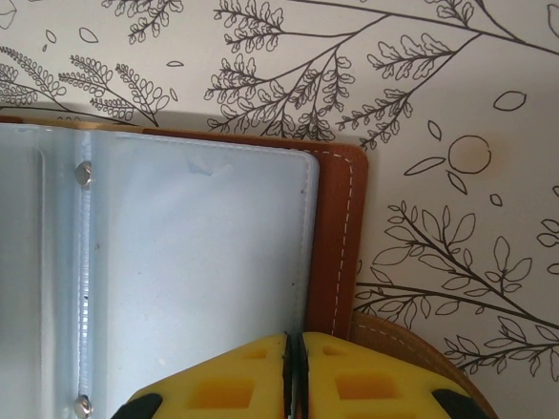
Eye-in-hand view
ok so the spot at (257, 385) and the spot at (65, 366), which one is further away from the camera in this shot
The spot at (65, 366)
Which lies at the greater depth: the spot at (117, 239) or the spot at (503, 145)?
The spot at (117, 239)
Is the spot at (1, 304) in excess of 0.06 meters from the lens?
Yes
Is the gap between the camera and the spot at (479, 392) smaller than 0.15 meters?
Yes
Measure the spot at (148, 200) to the spot at (1, 304), straight line. Roughly is fine.
0.06 meters
So how far away from us is the spot at (148, 200) in this picture? Roughly is fine.
0.10 meters
how far away is the spot at (479, 392) from the spot at (503, 145)
Roughly is fine.
0.06 meters
